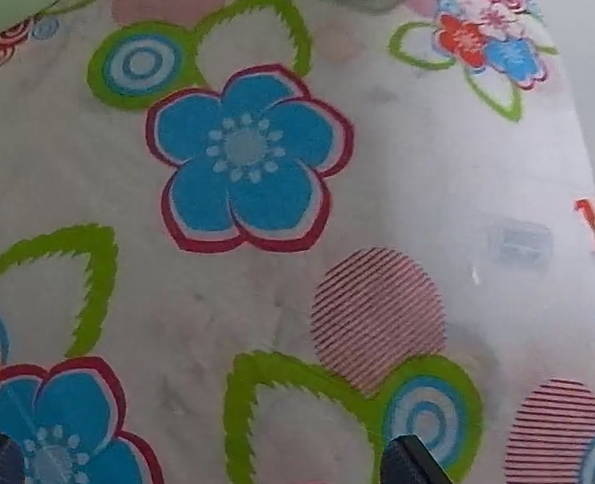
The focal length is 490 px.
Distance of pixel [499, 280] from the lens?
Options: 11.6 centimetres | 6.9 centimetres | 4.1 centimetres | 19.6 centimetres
19.6 centimetres
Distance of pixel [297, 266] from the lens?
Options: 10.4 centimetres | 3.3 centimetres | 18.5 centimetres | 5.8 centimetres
18.5 centimetres
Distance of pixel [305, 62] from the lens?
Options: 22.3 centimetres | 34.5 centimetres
22.3 centimetres
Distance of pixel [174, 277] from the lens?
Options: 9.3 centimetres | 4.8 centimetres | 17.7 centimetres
17.7 centimetres
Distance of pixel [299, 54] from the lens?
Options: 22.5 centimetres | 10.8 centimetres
22.5 centimetres
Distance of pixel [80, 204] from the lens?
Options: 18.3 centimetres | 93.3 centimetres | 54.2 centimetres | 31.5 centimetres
18.3 centimetres
